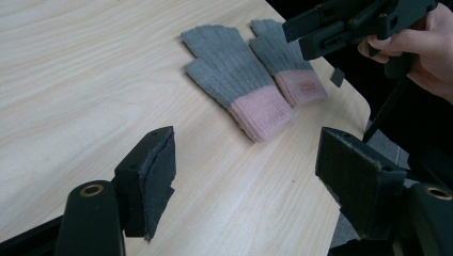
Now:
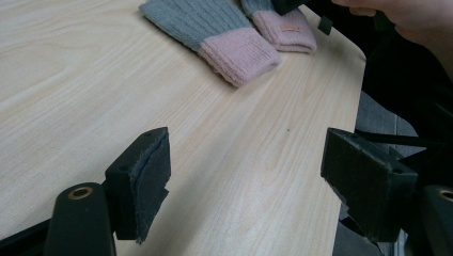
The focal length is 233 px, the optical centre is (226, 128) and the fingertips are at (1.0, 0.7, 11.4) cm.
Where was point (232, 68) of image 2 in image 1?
[254, 129]
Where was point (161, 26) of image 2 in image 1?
[200, 84]
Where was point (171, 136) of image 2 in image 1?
[201, 183]
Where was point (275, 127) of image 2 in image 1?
[282, 178]
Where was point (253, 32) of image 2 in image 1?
[274, 91]
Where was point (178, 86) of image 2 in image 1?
[210, 139]
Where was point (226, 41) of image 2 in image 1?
[251, 101]
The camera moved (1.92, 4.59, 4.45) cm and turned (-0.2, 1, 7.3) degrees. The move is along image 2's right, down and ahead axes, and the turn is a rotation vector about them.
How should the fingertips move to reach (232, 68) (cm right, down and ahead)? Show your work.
Match in image 1: (254, 129)
Lens distortion: small
With the camera's turn undone = (254, 129) rotated by (0.2, -1, -7.3) degrees = (250, 125)
Disparity in y = 125 − 68 = 57 px
Pixels from centre = 125 − 128 = -3 px
Depth = (focal length × move down − pixels from centre × move ahead) ÷ disparity = (233 × 4.59 − (-3) × 4.45) ÷ 57 = (1069.47 − (-13.35)) ÷ 57 = 1082.82 ÷ 57 = 19.0 cm
Right of the camera = (x − centre x) × depth ÷ focal length = (232 − 226) × 19.0 ÷ 233 = 0.5 cm
Down from the camera = (y − centre y) × depth ÷ focal length = (68 − 128) × 19.0 ÷ 233 = -4.9 cm
Offset = (right, down, depth) − fingertips = (0.5, -4.9, 19.0) − (1.0, 0.7, 11.4) = (-0.5, -5.6, 7.6) cm
Between the fingers? no
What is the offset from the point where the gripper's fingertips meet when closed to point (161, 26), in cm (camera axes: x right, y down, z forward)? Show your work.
Match in image 1: (200, 84)
Lens distortion: small
With the camera's turn undone = (200, 84) rotated by (0.2, -1, -7.3) degrees = (190, 87)
Disparity in y = 87 − 26 = 61 px
Pixels from centre = 87 − 128 = -41 px
Depth = (focal length × move down − pixels from centre × move ahead) ÷ disparity = (233 × 4.59 − (-41) × 4.45) ÷ 61 = (1069.47 − (-182.45)) ÷ 61 = 1251.92 ÷ 61 = 20.5 cm
Right of the camera = (x − centre x) × depth ÷ focal length = (161 − 226) × 20.5 ÷ 233 = -5.7 cm
Down from the camera = (y − centre y) × depth ÷ focal length = (26 − 128) × 20.5 ÷ 233 = -9.0 cm
Offset = (right, down, depth) − fingertips = (-5.7, -9.0, 20.5) − (1.0, 0.7, 11.4) = (-6.7, -9.7, 9.1) cm
Between the fingers? no
